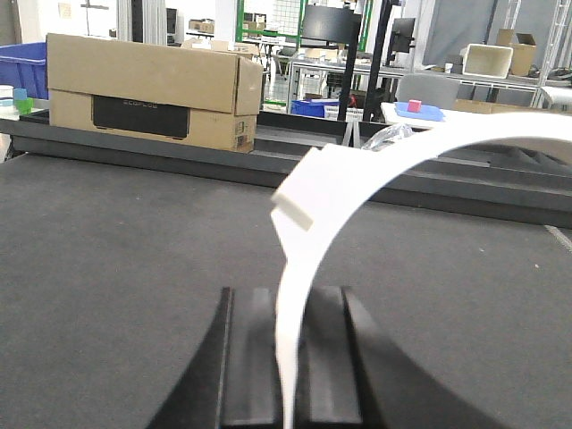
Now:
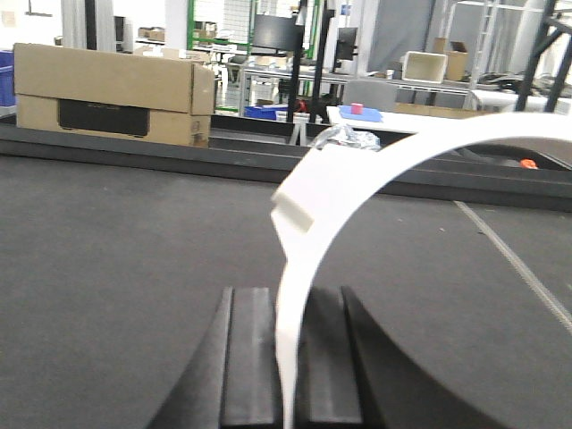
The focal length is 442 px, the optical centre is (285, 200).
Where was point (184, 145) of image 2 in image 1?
[227, 149]
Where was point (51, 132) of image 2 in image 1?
[85, 131]
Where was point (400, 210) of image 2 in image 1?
[479, 235]
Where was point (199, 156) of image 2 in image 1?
[243, 163]
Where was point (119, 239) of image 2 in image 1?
[145, 265]
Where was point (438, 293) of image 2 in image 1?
[544, 362]
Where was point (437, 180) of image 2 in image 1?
[523, 197]
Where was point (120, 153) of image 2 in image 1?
[156, 156]
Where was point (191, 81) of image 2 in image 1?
[236, 77]
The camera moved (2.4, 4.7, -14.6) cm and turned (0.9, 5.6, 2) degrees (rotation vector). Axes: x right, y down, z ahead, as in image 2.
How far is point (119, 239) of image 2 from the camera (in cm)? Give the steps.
In image 1: (145, 265)
Lens distortion: small
Corrected for the turn = (145, 265) rotated by (-0.9, -5.6, -2) degrees = (98, 280)
Shift in y = 280 - 239 = 41 px
Pixels from centre = 280 - 200 = 80 px
Depth = (focal length * move down - pixels from centre * move ahead) / shift = (442 * 4.7 - 80 * (-14.6)) / 41 = (2077.4 - (-1168)) / 41 = 3245.4 / 41 = 79.2 cm
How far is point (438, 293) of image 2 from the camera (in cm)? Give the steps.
In image 1: (544, 362)
Lens distortion: small
Corrected for the turn = (544, 362) rotated by (-0.9, -5.6, -2) degrees = (495, 353)
Shift in y = 353 - 293 = 60 px
Pixels from centre = 353 - 200 = 153 px
Depth = (focal length * move down - pixels from centre * move ahead) / shift = (442 * 4.7 - 153 * (-14.6)) / 60 = (2077.4 - (-2233.8)) / 60 = 4311.2 / 60 = 71.9 cm
